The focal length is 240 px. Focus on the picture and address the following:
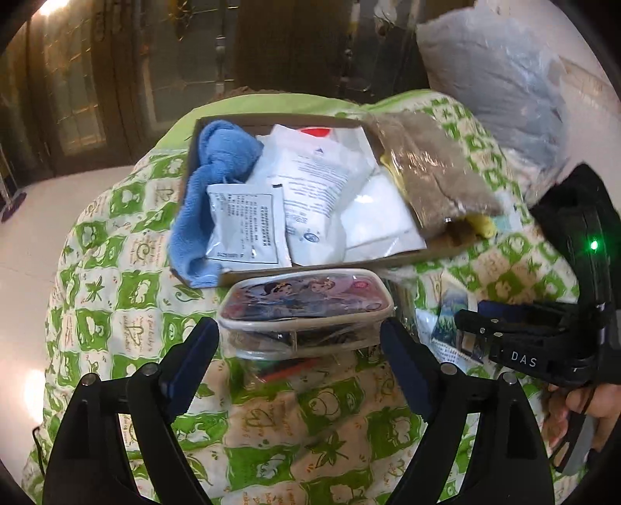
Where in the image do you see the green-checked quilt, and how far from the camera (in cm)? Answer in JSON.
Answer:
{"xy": [116, 310], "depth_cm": 14.9}

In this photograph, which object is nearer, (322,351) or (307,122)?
(322,351)

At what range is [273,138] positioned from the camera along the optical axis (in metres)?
0.232

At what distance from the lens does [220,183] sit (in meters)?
0.207

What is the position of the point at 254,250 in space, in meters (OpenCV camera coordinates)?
(-0.035, -0.003, 0.183)

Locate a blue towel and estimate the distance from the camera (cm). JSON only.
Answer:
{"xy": [217, 175], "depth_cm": 20.3}

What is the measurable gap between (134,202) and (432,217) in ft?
0.993

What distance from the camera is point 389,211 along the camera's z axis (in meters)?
0.220

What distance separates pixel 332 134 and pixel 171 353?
25.0cm

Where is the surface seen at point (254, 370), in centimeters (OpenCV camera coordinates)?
(-3.1, 7.8, 14.7)

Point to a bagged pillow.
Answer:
[496, 85]

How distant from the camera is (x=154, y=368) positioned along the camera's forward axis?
68 millimetres

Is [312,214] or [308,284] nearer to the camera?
[308,284]

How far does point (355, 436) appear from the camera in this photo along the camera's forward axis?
121 mm

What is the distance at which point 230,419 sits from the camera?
119 mm

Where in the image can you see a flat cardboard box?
(271, 274)

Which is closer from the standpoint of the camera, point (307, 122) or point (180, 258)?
point (180, 258)

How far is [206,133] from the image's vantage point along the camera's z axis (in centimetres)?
20.7

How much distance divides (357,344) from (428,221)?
0.137 meters

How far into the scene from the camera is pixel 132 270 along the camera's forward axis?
0.173 metres

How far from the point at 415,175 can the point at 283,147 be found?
0.141 metres
